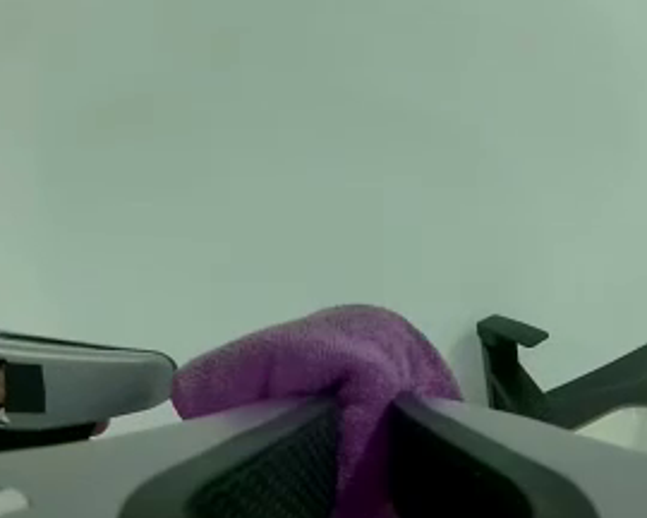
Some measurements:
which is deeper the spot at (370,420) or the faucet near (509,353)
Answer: The faucet near (509,353)
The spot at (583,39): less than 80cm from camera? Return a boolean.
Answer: True
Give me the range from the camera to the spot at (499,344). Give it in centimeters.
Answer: 47.3cm
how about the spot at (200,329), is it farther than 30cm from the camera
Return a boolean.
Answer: True
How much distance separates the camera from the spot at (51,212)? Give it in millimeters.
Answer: 457mm
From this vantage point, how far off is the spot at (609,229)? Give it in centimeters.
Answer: 49.0cm
